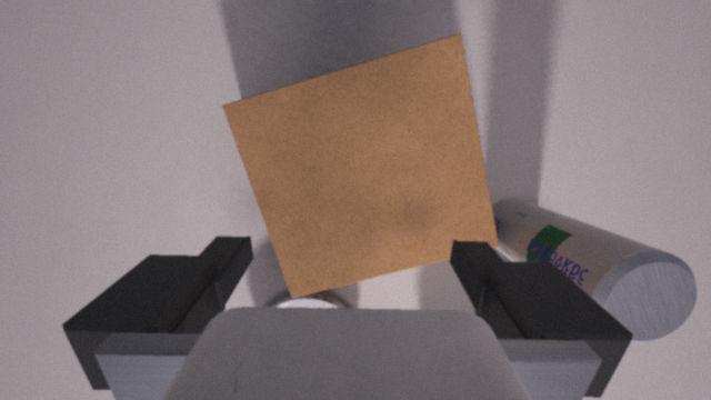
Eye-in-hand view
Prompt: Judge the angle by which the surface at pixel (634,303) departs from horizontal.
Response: Approximately 0 degrees.

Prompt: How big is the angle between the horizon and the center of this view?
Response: Approximately 78 degrees.

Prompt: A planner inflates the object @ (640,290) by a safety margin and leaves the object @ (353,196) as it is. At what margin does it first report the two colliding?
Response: Approximately 0.4 cm.

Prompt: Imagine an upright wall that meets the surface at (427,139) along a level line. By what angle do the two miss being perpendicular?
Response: Approximately 0 degrees.

